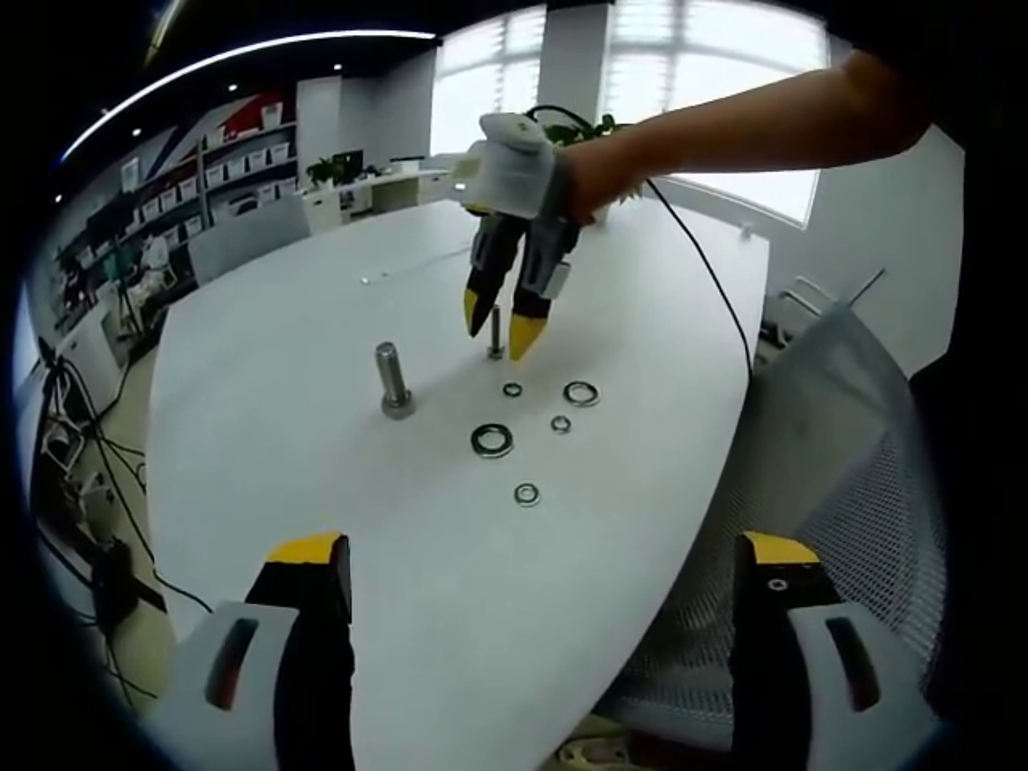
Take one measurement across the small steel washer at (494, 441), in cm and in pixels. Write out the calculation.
True size ≈ 3.5 cm
Opposite edges: (471, 441), (513, 441)
Size in pixels = 513 − 471 = 42 px
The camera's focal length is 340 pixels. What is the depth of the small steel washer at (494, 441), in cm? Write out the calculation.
Distance from the camera = focal length × true size / size in pixels = 340 × 3.5 / 42 = 28.3 cm
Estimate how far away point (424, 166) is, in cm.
340.5
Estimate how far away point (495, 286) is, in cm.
30.1
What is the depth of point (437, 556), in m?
0.20
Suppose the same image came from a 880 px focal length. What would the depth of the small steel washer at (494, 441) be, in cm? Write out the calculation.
Distance from the camera = focal length × true size / size in pixels = 880 × 3.5 / 42 = 73.3 cm
